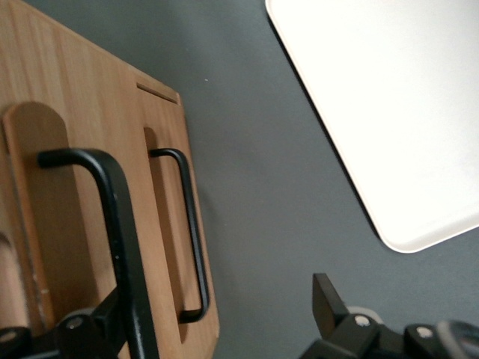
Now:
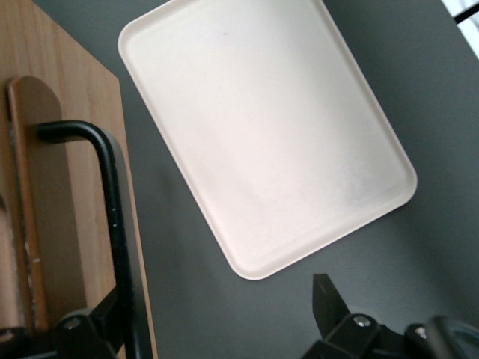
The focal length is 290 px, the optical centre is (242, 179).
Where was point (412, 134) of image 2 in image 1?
out of view
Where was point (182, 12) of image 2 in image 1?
out of view
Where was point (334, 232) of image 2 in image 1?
out of view
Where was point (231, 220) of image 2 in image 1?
[382, 191]
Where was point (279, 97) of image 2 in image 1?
[446, 57]
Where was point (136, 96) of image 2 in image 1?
[283, 58]
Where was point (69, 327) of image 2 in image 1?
on the gripper
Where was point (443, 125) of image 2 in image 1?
out of view
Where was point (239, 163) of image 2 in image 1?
[394, 131]
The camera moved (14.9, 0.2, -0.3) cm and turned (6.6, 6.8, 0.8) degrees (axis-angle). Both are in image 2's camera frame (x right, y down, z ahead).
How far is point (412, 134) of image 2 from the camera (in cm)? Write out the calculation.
In image 1: out of view, so can't triangulate
Depth by eye ≈ 38.1 cm
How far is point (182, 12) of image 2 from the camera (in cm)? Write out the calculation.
In image 1: out of view, so can't triangulate
Depth by eye ≈ 38.6 cm
